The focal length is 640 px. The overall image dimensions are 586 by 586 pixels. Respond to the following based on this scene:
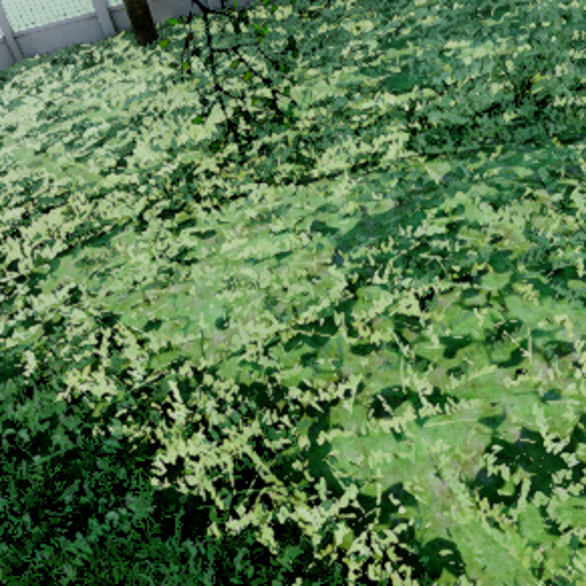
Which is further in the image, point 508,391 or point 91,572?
point 508,391

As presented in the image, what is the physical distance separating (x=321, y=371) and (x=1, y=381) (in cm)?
468

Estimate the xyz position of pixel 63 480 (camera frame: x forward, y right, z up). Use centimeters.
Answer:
(706, -262, -215)

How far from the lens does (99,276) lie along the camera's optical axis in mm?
10385

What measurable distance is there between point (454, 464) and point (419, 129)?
22.7ft

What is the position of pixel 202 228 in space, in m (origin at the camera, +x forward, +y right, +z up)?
(10.89, -1.55, 1.05)

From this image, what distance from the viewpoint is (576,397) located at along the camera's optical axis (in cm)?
669

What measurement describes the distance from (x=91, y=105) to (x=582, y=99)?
483 inches

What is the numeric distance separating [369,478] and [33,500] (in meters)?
3.72

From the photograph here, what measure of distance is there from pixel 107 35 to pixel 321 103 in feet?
40.1

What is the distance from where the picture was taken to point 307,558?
5641 millimetres

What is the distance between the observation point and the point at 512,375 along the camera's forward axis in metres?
7.10

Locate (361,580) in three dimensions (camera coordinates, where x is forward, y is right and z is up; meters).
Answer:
(5.70, 0.61, -2.63)

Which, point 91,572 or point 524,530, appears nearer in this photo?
point 524,530

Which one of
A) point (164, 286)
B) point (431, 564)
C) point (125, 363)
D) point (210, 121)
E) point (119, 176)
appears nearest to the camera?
point (431, 564)

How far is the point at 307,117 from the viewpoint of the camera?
13.6m

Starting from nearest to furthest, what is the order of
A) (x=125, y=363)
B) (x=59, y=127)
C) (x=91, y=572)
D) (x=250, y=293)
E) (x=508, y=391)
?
1. (x=91, y=572)
2. (x=508, y=391)
3. (x=125, y=363)
4. (x=250, y=293)
5. (x=59, y=127)

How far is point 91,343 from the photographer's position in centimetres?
898

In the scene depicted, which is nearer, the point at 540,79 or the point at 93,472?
the point at 93,472

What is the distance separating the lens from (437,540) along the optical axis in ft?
19.2

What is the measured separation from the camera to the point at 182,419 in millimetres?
7425

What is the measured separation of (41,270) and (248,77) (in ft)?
17.9

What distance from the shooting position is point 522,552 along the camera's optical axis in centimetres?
560
